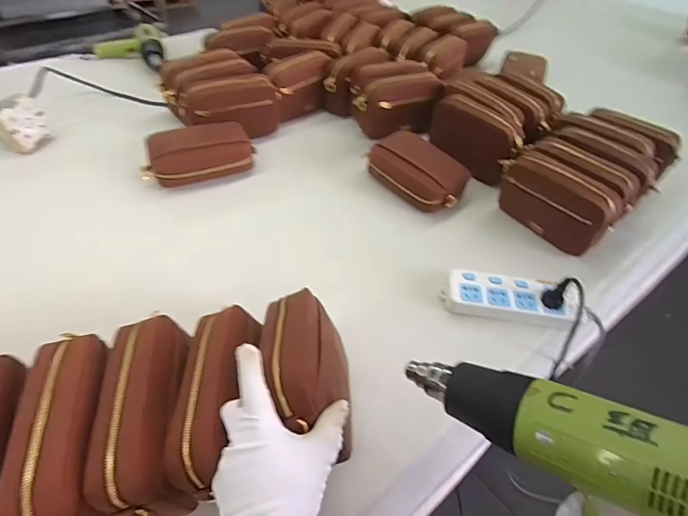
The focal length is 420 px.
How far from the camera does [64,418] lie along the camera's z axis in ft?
1.244

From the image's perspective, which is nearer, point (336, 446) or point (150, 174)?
point (336, 446)

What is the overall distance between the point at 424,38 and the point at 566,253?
1.969 feet

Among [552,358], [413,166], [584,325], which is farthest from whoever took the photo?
[413,166]

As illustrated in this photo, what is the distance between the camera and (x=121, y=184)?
76.0 cm

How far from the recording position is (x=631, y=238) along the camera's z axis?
70.1 cm

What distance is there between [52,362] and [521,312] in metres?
0.578

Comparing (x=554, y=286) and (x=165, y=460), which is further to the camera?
(x=554, y=286)

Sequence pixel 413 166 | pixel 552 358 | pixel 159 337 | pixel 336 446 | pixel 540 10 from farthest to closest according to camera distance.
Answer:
pixel 540 10
pixel 413 166
pixel 552 358
pixel 159 337
pixel 336 446

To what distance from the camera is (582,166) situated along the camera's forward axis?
705 millimetres

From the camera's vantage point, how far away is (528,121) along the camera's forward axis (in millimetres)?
824

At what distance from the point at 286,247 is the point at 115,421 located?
42.3 centimetres

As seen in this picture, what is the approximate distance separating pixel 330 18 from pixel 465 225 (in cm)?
68.1

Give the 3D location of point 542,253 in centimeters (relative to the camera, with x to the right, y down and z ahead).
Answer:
(35.4, -0.9, 75.1)

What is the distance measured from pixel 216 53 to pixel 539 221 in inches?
29.29

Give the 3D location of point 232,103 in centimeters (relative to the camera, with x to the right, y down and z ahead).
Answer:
(-22.2, -30.9, 84.2)

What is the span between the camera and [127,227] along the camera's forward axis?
704mm

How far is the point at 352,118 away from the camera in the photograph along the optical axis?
982 millimetres

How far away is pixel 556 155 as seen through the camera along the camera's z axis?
0.729m

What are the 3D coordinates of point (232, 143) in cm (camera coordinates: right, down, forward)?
(-21.1, -21.7, 79.5)

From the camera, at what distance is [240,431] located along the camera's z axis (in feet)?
1.157

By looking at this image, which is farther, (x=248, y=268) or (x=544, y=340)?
(x=248, y=268)

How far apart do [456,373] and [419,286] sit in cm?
28.0
